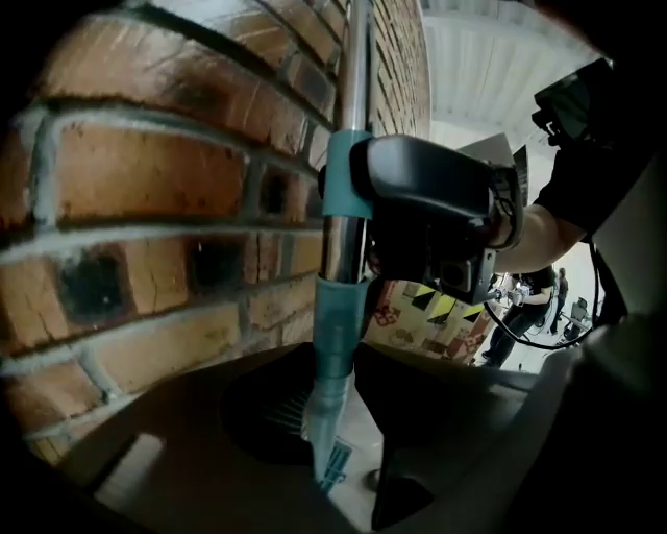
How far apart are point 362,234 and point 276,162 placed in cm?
9.7

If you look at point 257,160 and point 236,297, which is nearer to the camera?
point 257,160

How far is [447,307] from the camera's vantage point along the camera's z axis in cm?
41.4

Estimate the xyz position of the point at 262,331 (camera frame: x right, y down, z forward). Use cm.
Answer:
(-7.9, 7.2, 15.9)

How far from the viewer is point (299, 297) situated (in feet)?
0.672

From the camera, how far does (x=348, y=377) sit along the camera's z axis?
0.094 meters

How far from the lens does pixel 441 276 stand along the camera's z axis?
0.121m

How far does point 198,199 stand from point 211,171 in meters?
0.019

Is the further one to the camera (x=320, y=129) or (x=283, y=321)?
(x=283, y=321)

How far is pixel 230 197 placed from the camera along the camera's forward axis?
0.091 meters

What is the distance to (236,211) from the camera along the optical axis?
0.097 metres

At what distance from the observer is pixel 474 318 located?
37.9 cm

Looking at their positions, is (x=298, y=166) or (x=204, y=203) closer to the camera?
(x=204, y=203)

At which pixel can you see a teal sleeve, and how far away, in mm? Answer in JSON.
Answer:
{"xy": [337, 314], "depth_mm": 83}

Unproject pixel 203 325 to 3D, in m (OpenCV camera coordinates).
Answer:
(-0.100, 0.046, 0.097)

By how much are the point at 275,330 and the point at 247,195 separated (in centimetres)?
15.3

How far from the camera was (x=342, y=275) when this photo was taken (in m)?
0.079

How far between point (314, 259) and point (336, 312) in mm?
131
